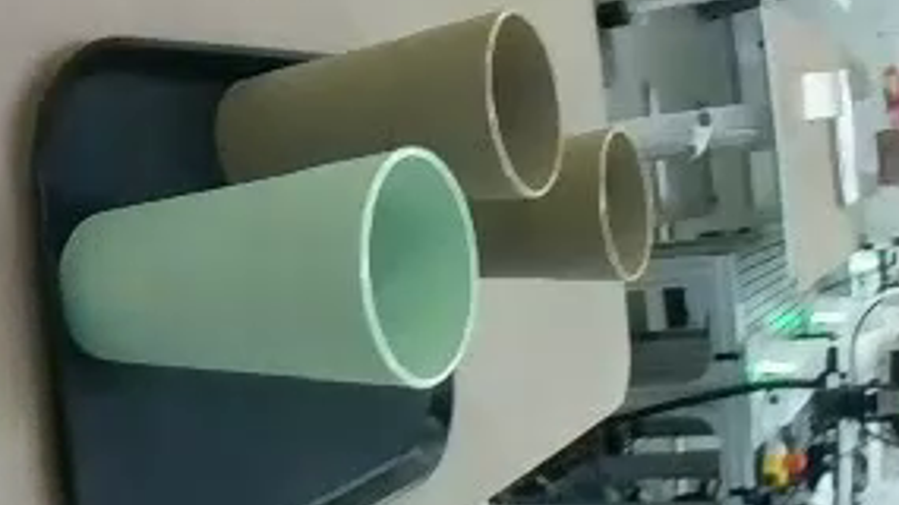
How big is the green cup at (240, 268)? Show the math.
True span ≈ 17.1 cm
Edges: (61, 268), (474, 268)
Span in the image = 474 − 61 = 413 px
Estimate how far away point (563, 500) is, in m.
2.765
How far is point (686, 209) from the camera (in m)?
4.203
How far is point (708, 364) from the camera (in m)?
2.492
